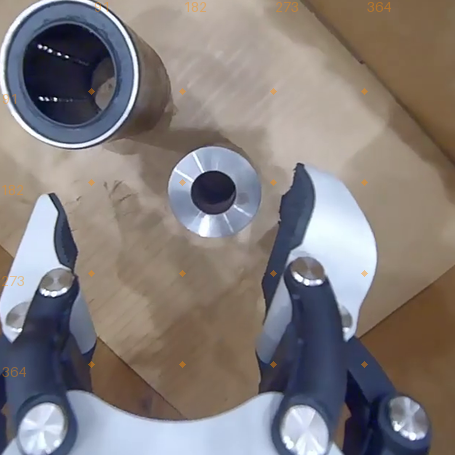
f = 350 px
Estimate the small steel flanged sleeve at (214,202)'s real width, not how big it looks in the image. 39 millimetres
